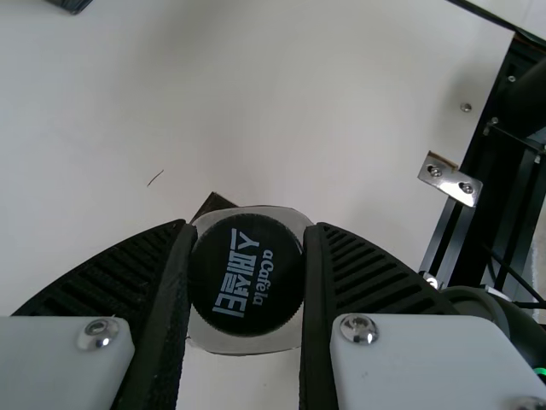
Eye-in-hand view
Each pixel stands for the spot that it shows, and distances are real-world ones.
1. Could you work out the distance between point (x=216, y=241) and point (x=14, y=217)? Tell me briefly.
distance from point (x=216, y=241) to point (x=14, y=217) is roughly 30.6 centimetres
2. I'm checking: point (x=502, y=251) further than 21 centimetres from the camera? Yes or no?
yes
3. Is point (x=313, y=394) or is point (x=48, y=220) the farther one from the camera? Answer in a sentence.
Of point (x=313, y=394) and point (x=48, y=220), the more remote from the camera is point (x=48, y=220).
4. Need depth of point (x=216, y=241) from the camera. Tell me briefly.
The camera is separated from point (x=216, y=241) by 10.9 centimetres.
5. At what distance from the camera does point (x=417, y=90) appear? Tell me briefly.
Measured from the camera, point (x=417, y=90) is 39.4 centimetres away.
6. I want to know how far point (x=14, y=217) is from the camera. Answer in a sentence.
In this image, the depth of point (x=14, y=217) is roughly 31.3 centimetres.
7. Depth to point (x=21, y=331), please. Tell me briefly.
The z-distance from the camera to point (x=21, y=331) is 6.6 centimetres.
